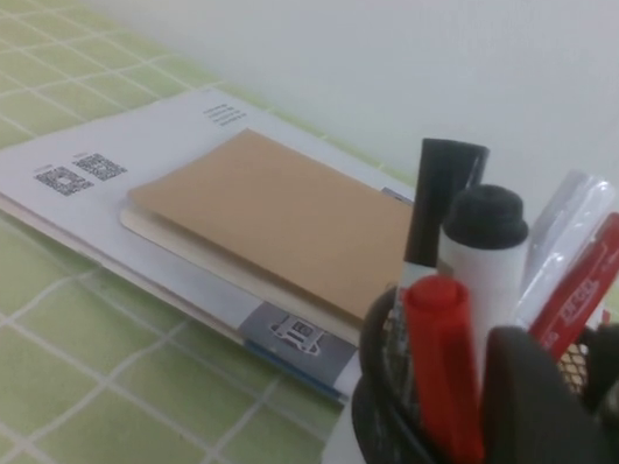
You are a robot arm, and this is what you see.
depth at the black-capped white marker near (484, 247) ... 134 mm
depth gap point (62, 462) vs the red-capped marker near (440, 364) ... 95 mm
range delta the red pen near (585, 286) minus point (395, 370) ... 33 mm
